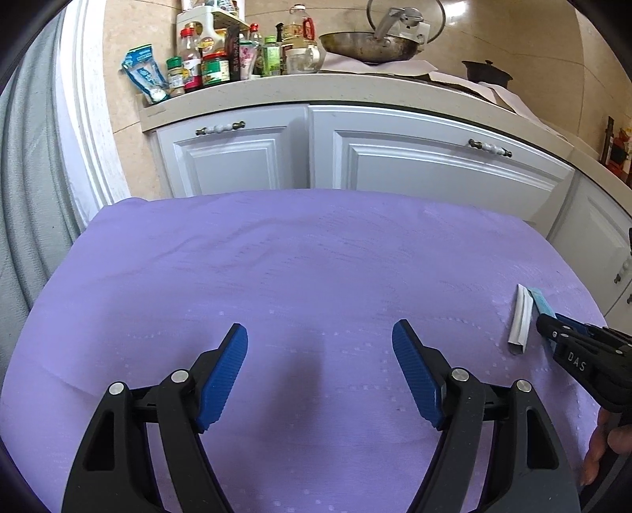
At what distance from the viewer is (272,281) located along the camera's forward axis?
203 mm

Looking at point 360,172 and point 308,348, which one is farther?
point 360,172

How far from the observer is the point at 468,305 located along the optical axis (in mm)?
179

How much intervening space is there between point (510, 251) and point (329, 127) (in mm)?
374

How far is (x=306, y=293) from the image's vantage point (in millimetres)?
194

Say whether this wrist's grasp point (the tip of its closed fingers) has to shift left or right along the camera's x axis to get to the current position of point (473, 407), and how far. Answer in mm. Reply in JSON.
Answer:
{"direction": "right", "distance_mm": 48}

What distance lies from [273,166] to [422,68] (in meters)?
0.436

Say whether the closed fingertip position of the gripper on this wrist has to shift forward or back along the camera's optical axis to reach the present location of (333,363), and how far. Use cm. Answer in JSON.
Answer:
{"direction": "forward", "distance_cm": 1.9}

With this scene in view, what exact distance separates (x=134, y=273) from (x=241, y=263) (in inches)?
5.07

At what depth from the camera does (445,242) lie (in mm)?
242

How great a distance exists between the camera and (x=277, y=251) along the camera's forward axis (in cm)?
23.2

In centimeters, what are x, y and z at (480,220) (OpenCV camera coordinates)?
(22.4, -6.2, 27.8)

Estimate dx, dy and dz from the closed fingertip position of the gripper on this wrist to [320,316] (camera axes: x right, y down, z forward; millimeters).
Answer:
(1, 3, 47)

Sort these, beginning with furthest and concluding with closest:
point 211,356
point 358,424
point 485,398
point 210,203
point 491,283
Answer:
point 210,203 → point 491,283 → point 358,424 → point 211,356 → point 485,398

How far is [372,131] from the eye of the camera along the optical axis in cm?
41.2

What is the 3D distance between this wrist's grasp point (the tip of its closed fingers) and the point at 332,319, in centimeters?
4.6

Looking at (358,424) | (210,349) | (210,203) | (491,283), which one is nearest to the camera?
(358,424)

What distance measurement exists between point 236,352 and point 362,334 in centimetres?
9.5

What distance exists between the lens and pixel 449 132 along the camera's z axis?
1.274 feet

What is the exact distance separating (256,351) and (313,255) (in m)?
0.106

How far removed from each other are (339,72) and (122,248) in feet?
1.717

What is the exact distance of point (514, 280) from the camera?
0.197 metres

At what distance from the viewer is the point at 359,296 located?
19.1cm

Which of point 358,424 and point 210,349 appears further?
point 210,349

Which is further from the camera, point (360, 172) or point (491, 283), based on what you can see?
point (360, 172)

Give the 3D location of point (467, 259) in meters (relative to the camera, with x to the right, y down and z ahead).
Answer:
(0.156, -0.006, 0.222)

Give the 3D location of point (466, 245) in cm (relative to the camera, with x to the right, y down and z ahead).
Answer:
(16.7, -2.2, 23.8)
